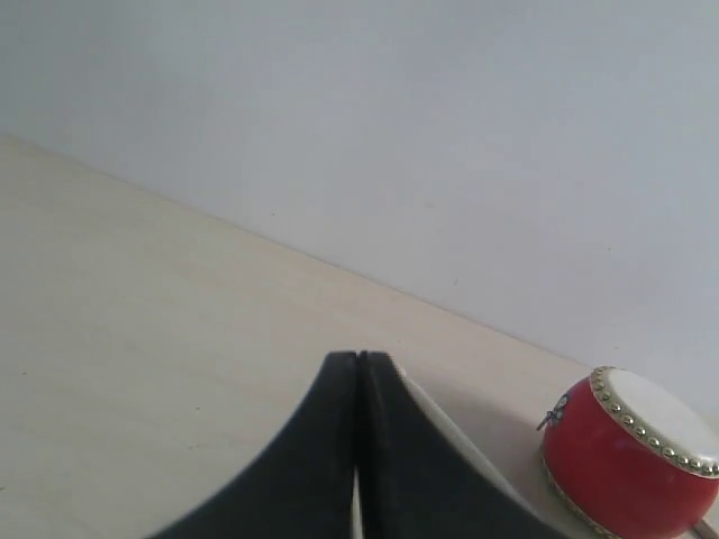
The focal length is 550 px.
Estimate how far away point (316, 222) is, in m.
0.690
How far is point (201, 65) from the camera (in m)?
0.613
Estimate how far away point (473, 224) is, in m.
0.690
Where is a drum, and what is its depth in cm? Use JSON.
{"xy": [628, 466], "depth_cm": 44.1}
